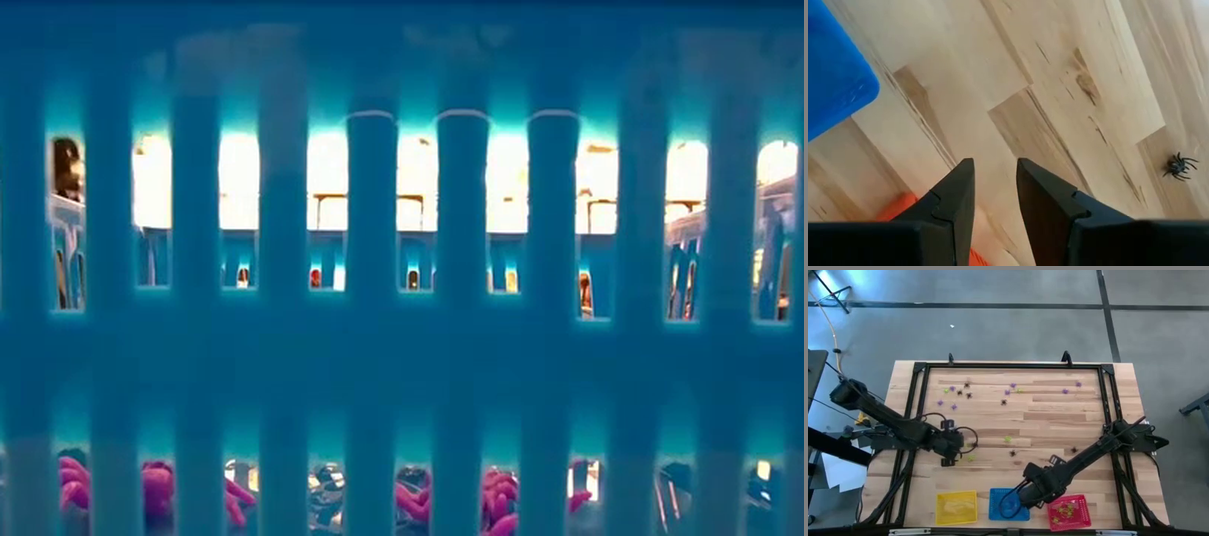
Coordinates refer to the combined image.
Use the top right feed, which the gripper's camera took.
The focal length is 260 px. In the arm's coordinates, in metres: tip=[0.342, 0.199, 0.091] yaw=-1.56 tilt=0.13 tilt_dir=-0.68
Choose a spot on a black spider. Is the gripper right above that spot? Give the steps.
Black spider: at (1178, 166)
Going straight down, the gripper lands at: (978, 116)
Offset right in the picture: about 0.196 m
Offset up in the picture: about -0.055 m
Picture right, in the arm's axes = (cos(yaw), sin(yaw)) = (cos(-1.56), sin(-1.56)) = (0.011, -1.000)
Picture up, in the arm's axes = (-sin(yaw), cos(yaw)) = (1.000, 0.011)
Move = offset right * picture right + offset up * picture up = 0.196 * (0.011, -1.000) + (-0.055) * (1.000, 0.011) = (-0.053, -0.197) m
Target = tip + move = (0.342, 0.199) + (-0.053, -0.197) = (0.289, 0.002) m
Length of the move = sqrt((-0.053)^2 + (-0.197)^2) = 0.204 m
Lined up (within 0.02 m)? 0.204 >= 0.02, so no
